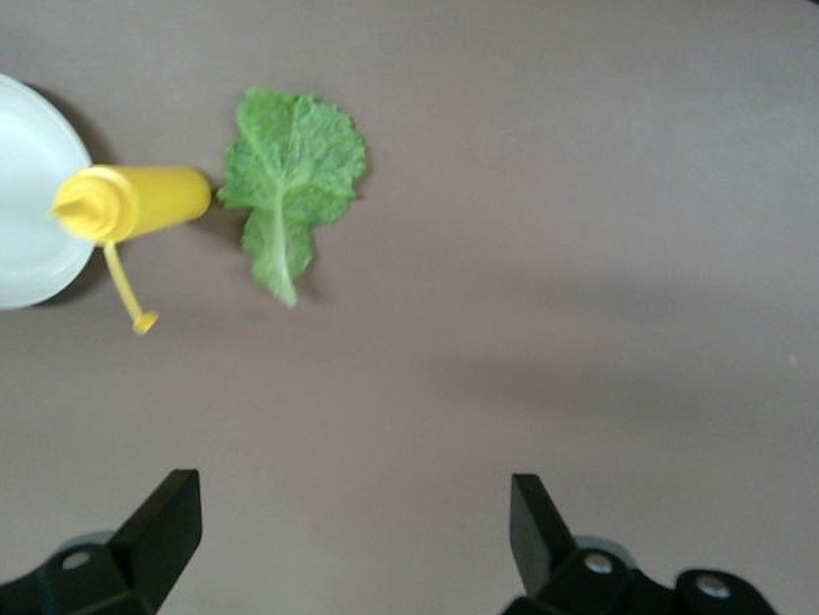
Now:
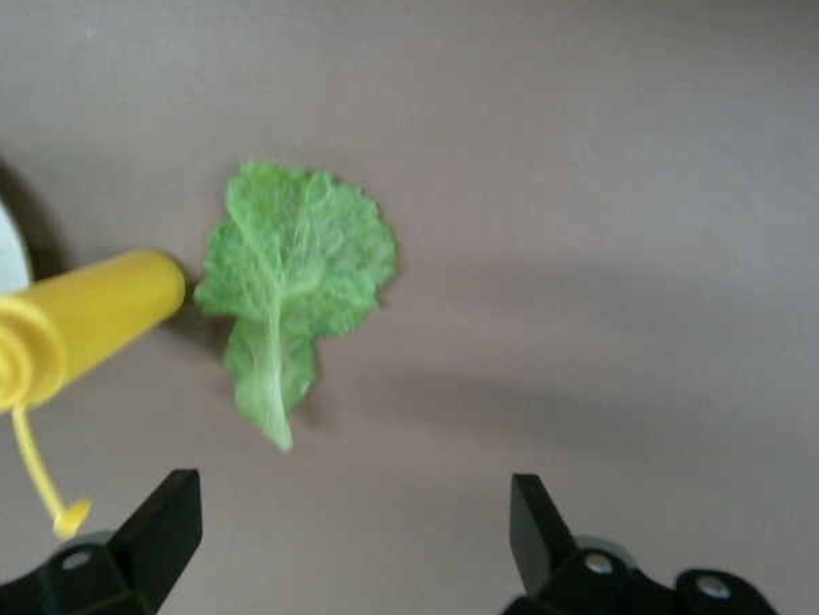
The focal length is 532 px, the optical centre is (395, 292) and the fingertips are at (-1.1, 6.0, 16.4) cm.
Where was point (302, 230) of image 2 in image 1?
[294, 140]
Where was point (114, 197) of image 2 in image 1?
[153, 126]
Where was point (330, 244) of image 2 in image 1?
[316, 149]
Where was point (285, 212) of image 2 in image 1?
[281, 129]
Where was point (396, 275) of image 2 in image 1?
[368, 171]
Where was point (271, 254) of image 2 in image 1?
[273, 158]
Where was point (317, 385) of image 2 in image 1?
[314, 264]
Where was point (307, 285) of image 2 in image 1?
[301, 180]
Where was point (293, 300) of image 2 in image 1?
[292, 194]
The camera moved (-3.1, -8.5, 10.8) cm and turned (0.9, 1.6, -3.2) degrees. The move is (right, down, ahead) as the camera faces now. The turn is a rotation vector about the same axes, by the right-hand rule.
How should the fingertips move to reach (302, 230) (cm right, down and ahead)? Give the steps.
Same point in image 1: (294, 140)
Lens distortion: small
Without the rotation = (294, 140) rotated by (-0.9, -1.6, 3.2) degrees = (287, 142)
Disparity in y = 142 - 230 = -88 px
Pixels from centre = 142 - 292 = -150 px
Depth = (focal length * move down - pixels from centre * move ahead) / disparity = (532 * (-8.5) - (-150) * 10.8) / (-88) = (-4522 - (-1620)) / (-88) = -2902 / (-88) = 33.0 cm
Right of the camera = (x - centre x) * depth / focal length = (302 - 395) * 33.0 / 532 = -5.8 cm
Down from the camera = (y - centre y) * depth / focal length = (230 - 292) * 33.0 / 532 = -3.8 cm
From the fingertips = (right, down, depth) - fingertips = (-5.8, -3.8, 33.0) - (-1.1, 6.0, 16.4) = (-4.7, -9.8, 16.6) cm
If I closed now, would that point be between the fingertips? no
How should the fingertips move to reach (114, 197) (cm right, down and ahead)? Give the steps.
Same point in image 1: (153, 126)
Lens distortion: small
Without the rotation = (153, 126) rotated by (-0.9, -1.6, 3.2) degrees = (146, 119)
Disparity in y = 119 - 197 = -78 px
Pixels from centre = 119 - 292 = -173 px
Depth = (focal length * move down - pixels from centre * move ahead) / disparity = (532 * (-8.5) - (-173) * 10.8) / (-78) = (-4522 - (-1868.4)) / (-78) = -2653.6 / (-78) = 34.0 cm
Right of the camera = (x - centre x) * depth / focal length = (114 - 395) * 34.0 / 532 = -18.0 cm
Down from the camera = (y - centre y) * depth / focal length = (197 - 292) * 34.0 / 532 = -6.1 cm
From the fingertips = (right, down, depth) - fingertips = (-18.0, -6.1, 34.0) - (-1.1, 6.0, 16.4) = (-16.9, -12.1, 17.6) cm
If I closed now, would that point be between the fingertips? no
